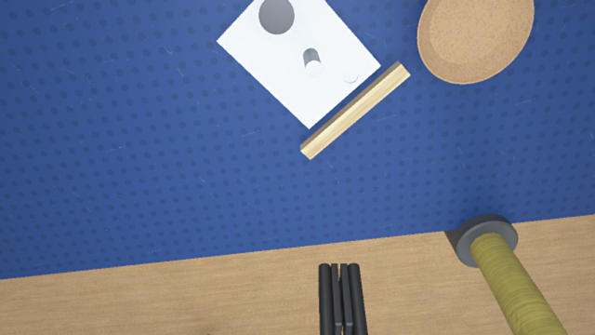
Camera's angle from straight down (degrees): 30 deg
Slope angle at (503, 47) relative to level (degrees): 39 deg
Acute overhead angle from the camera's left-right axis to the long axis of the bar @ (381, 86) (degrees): 44 deg
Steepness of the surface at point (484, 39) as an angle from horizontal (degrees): 0 deg
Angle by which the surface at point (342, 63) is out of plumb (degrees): 90 deg
